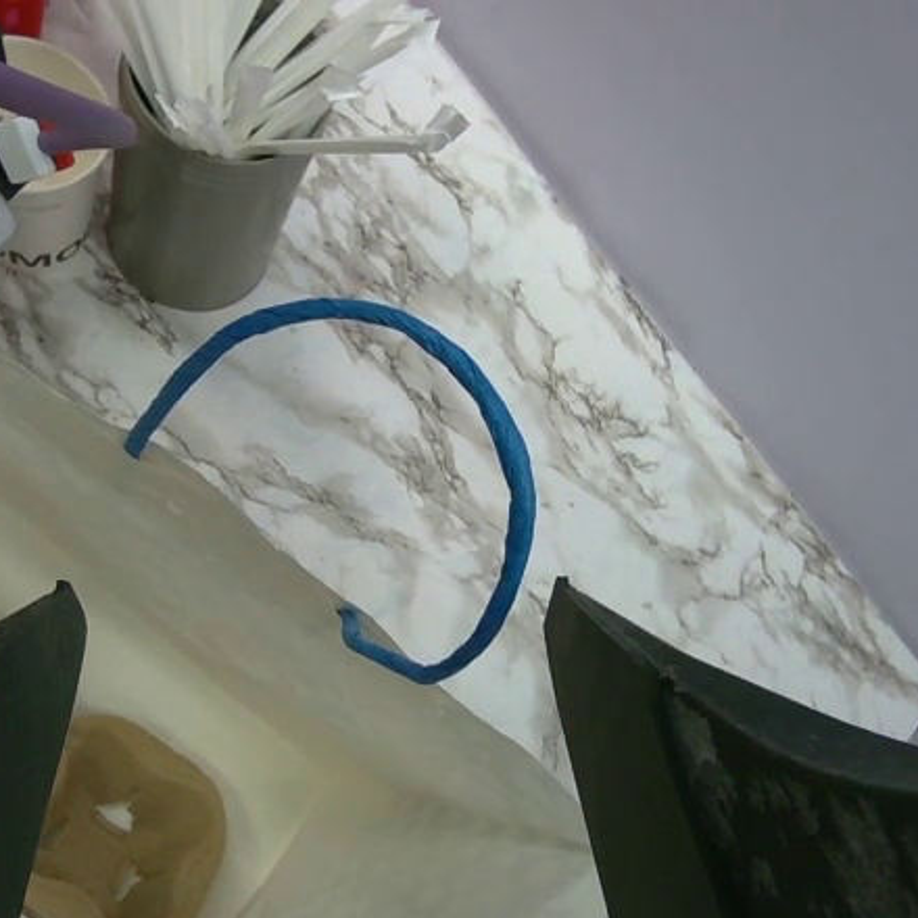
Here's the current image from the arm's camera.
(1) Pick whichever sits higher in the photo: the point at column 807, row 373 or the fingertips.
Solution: the point at column 807, row 373
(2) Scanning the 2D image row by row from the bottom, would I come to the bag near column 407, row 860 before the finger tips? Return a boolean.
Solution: true
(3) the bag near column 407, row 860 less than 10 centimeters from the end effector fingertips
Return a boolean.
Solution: false
